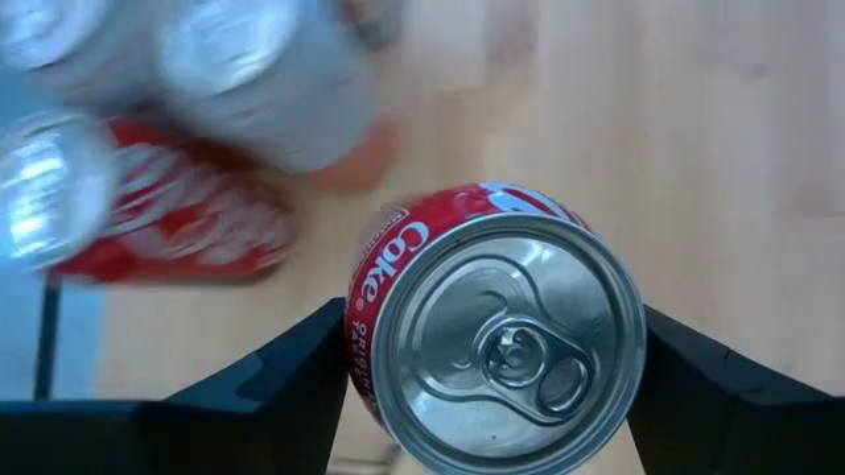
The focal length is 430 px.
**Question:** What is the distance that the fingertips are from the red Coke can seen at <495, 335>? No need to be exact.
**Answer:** 1 in

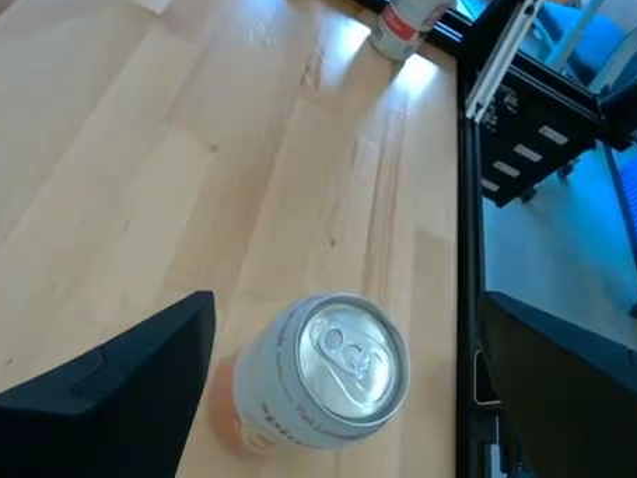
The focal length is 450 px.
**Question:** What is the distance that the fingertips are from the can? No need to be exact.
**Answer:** 3 in

